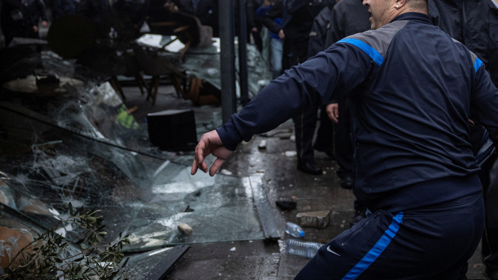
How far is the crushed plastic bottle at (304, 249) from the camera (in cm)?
403.9
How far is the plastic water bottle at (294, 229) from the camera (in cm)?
434.0
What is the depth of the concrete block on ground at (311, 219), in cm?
450.4
